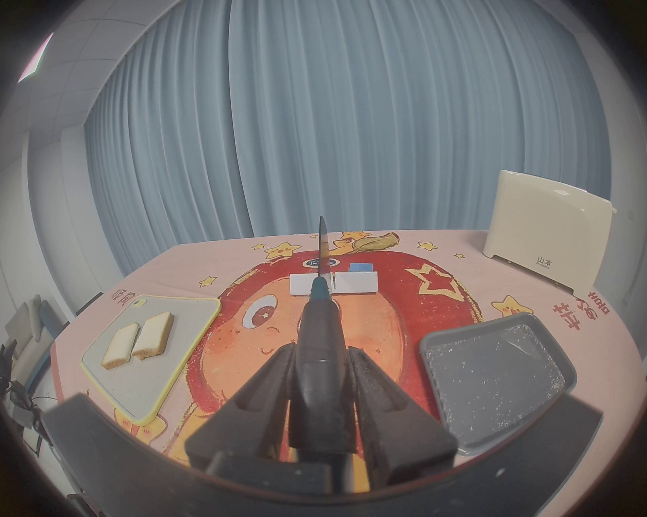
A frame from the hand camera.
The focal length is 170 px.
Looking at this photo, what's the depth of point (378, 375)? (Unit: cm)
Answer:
6.2 centimetres or so.
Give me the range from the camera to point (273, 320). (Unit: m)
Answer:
Around 0.197 metres.
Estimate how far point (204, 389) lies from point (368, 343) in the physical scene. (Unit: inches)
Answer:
I get 6.4 inches.
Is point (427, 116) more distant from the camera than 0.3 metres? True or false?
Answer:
True.
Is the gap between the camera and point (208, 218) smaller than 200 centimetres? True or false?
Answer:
True.
